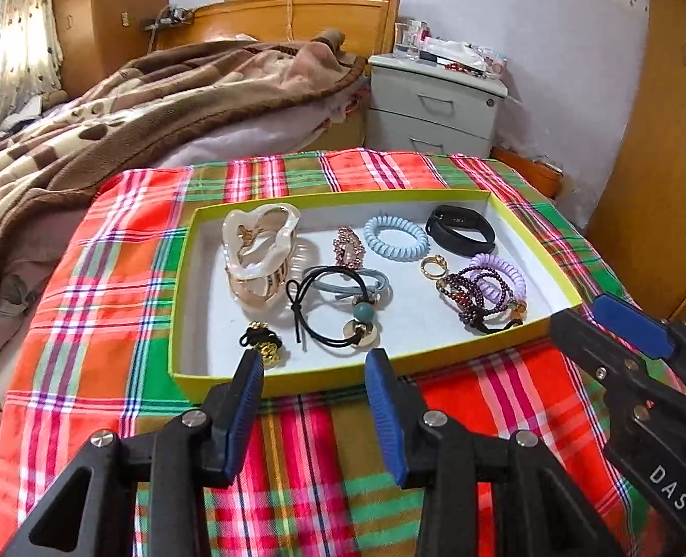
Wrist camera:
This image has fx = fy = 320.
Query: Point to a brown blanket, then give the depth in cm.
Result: x=60, y=148, 48.0 cm
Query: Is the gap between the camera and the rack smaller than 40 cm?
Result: Not in view
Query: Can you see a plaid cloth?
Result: Yes
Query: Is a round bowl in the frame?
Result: No
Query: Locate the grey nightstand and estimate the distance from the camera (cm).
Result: x=436, y=107, 78.5 cm
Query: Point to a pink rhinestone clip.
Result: x=350, y=244
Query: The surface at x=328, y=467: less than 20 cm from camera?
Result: Yes
